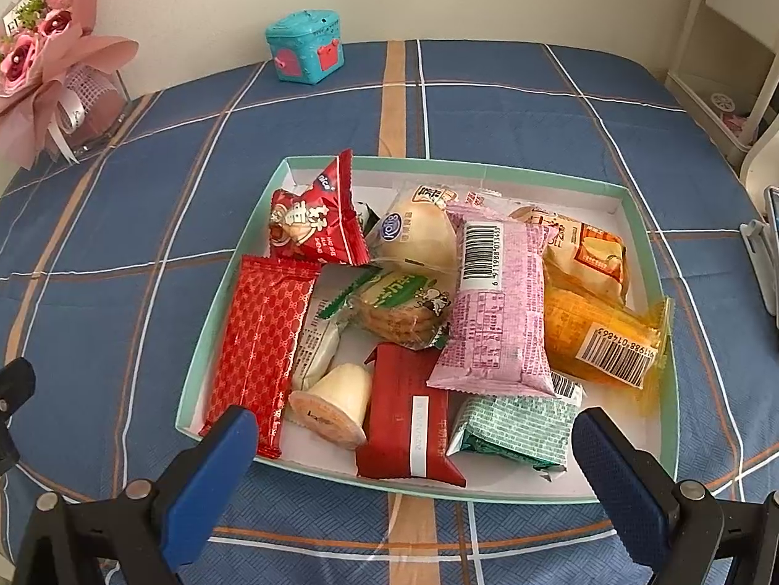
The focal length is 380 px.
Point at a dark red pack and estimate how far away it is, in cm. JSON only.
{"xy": [408, 424], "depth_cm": 18.7}
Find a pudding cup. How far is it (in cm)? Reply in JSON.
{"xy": [334, 405], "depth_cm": 17.8}
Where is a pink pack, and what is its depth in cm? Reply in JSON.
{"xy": [498, 307], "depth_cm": 17.5}
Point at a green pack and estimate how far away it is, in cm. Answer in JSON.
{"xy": [513, 430], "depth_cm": 18.2}
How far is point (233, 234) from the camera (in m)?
0.294
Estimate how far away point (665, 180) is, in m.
0.316
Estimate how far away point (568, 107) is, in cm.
37.6
